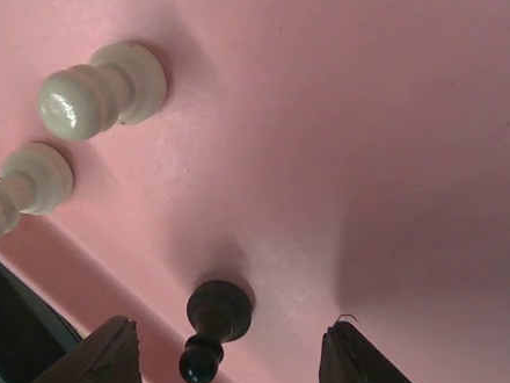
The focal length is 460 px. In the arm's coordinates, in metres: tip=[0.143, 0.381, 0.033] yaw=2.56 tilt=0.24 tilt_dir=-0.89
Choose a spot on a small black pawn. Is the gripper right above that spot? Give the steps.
Small black pawn: at (219, 309)
Spot straight below the gripper: (237, 334)
Offset right in the picture ≈ -0.006 m
Offset up in the picture ≈ 0.001 m
Picture right, in the arm's axes = (cos(yaw), sin(yaw)) = (cos(2.56), sin(2.56)) = (-0.836, 0.549)
Picture up, in the arm's axes = (-sin(yaw), cos(yaw)) = (-0.549, -0.836)
Move = offset right × picture right + offset up × picture up = -0.006 × (-0.836, 0.549) + 0.001 × (-0.549, -0.836) = (0.004, -0.004) m
New position = tip + move = (0.143, 0.381) + (0.004, -0.004) = (0.147, 0.377) m
Distance to move = √(0.004² + (-0.004)²) = 0.006 m
Lined up (within 0.02 m)? 0.006 < 0.02, so yes
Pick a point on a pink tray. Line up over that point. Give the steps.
Pink tray: at (371, 144)
Spot straight below the gripper: (237, 334)
Offset right in the picture ≈ 0.024 m
Offset up in the picture ≈ 0.041 m
Picture right, in the arm's axes = (cos(yaw), sin(yaw)) = (cos(2.56), sin(2.56)) = (-0.836, 0.549)
Picture up, in the arm's axes = (-sin(yaw), cos(yaw)) = (-0.549, -0.836)
Move = offset right × picture right + offset up × picture up = 0.024 × (-0.836, 0.549) + 0.041 × (-0.549, -0.836) = (-0.043, -0.021) m
New position = tip + move = (0.143, 0.381) + (-0.043, -0.021) = (0.100, 0.360) m
Distance to move = √((-0.043)² + (-0.021)²) = 0.048 m
Lined up before moving (within 0.02 m)? 0.048 ≥ 0.02, so no
